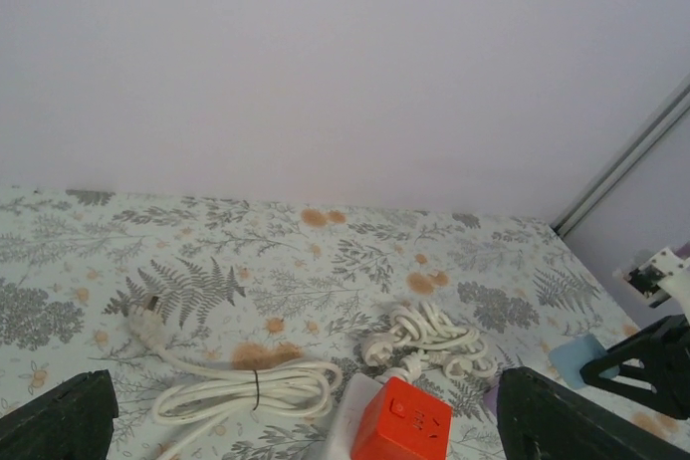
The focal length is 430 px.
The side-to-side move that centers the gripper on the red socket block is 7.8 centimeters to the right.
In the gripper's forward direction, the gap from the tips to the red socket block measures 16.5 centimeters.
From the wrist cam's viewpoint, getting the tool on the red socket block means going down.
